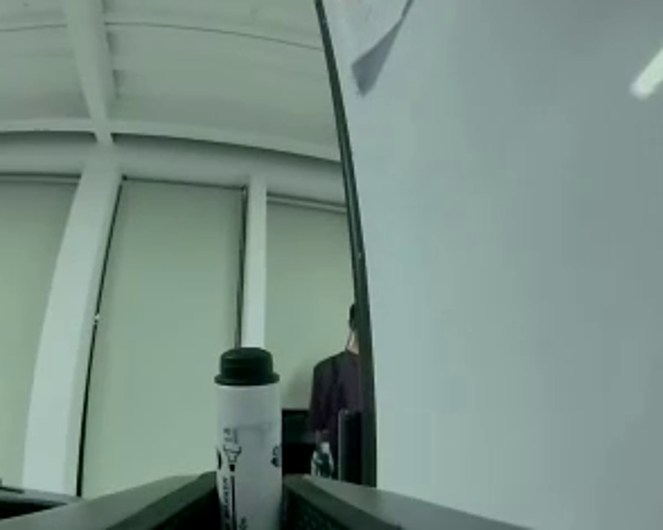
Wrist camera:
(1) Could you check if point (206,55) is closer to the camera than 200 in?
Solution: Yes.
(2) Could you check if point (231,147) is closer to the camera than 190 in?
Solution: Yes.
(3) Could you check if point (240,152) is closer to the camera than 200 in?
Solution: Yes.
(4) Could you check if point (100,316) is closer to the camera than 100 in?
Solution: Yes.
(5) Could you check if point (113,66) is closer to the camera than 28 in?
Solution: No.
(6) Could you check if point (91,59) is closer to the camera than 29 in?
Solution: No.
